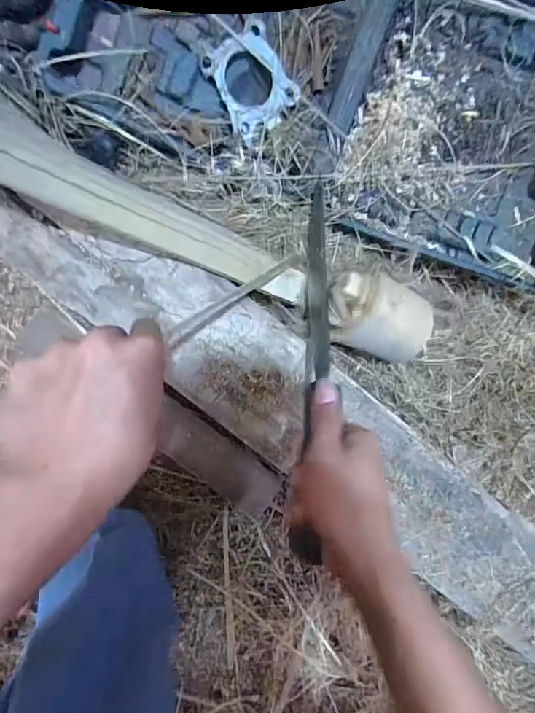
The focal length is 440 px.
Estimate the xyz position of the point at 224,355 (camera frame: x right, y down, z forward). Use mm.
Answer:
(-42, -1, 427)

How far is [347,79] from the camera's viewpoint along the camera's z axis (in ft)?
1.552

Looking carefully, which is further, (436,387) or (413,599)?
(436,387)

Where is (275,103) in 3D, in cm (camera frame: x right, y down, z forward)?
(0.9, -26.3, 45.9)

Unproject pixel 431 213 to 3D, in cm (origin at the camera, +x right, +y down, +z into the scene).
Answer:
(18.6, -16.2, 50.4)

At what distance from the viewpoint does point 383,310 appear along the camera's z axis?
0.421 meters

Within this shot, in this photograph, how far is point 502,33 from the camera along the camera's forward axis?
19.13 inches

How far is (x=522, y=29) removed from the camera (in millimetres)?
484

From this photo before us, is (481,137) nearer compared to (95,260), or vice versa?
(95,260)

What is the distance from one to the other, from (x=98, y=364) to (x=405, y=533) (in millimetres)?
366

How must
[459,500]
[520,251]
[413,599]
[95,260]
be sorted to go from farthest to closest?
[520,251] > [459,500] > [95,260] > [413,599]

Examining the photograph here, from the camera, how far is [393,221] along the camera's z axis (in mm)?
508

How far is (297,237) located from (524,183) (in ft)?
0.887

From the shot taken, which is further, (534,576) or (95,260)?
(534,576)

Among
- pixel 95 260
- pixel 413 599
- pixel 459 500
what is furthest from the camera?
pixel 459 500

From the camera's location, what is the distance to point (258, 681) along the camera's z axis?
0.500 m

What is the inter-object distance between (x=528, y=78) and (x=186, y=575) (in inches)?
26.79

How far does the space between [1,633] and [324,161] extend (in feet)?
1.559

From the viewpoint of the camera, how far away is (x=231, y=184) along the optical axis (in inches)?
17.81

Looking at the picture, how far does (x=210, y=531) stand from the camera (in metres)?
0.495

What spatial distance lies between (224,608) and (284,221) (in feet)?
1.434

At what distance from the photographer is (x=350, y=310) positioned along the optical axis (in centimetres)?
41.1

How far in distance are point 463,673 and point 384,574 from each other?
64 mm
